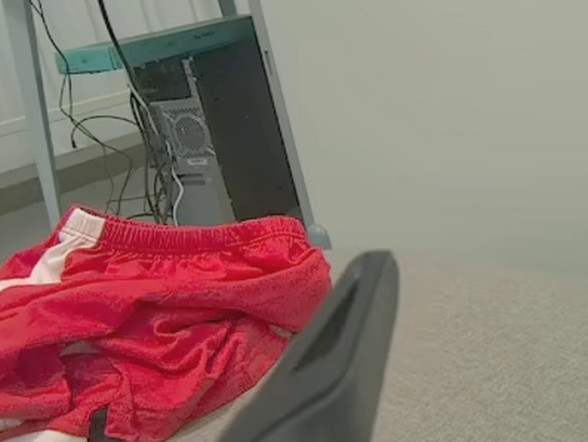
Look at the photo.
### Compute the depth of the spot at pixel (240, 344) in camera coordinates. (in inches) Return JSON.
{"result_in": 18}

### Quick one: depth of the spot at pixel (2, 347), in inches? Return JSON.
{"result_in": 17}

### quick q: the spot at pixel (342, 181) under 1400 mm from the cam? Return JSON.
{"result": true}

